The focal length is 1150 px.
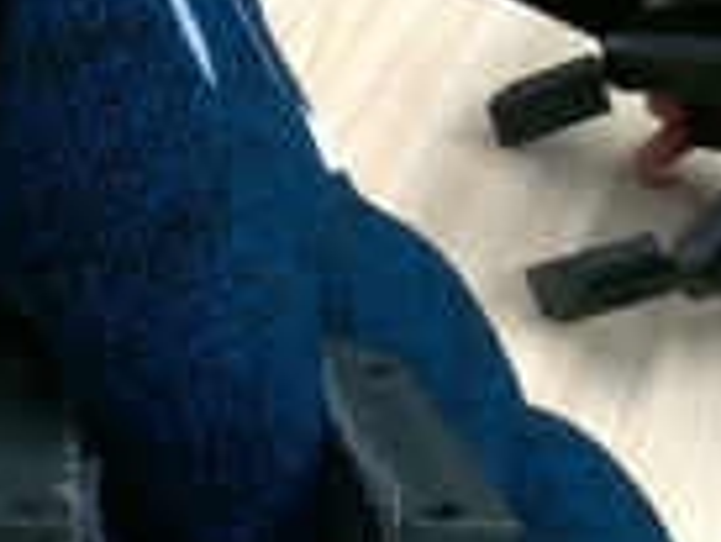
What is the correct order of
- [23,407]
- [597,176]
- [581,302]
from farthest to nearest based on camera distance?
1. [597,176]
2. [581,302]
3. [23,407]

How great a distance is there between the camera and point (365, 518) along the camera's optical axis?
0.272 feet

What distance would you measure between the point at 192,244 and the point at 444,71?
0.41 metres

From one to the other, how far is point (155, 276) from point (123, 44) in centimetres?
1.7

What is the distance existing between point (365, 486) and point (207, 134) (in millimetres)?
29

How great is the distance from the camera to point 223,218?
8.6 centimetres

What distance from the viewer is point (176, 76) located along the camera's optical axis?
0.281 feet

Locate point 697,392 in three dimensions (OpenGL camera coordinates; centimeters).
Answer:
(10.6, -4.1, -40.7)

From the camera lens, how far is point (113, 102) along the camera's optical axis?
3.25 inches

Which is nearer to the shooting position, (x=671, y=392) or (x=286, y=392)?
(x=286, y=392)

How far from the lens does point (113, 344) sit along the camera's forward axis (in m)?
0.08

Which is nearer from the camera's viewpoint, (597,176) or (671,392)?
(671,392)

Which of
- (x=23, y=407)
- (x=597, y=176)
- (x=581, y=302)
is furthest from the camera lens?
(x=597, y=176)

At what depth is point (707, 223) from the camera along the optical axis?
0.37 m

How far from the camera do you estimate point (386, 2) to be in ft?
1.65

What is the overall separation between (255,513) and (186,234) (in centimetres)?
2.2

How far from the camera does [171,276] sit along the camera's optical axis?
84mm

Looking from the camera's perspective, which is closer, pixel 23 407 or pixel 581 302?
pixel 23 407

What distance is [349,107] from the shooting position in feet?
1.46

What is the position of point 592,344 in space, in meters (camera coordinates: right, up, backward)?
(0.073, -0.025, -0.404)

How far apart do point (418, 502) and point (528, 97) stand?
0.38 meters

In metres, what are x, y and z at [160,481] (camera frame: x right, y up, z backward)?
(-0.015, -0.016, -0.086)

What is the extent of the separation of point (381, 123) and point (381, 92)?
1.9 centimetres
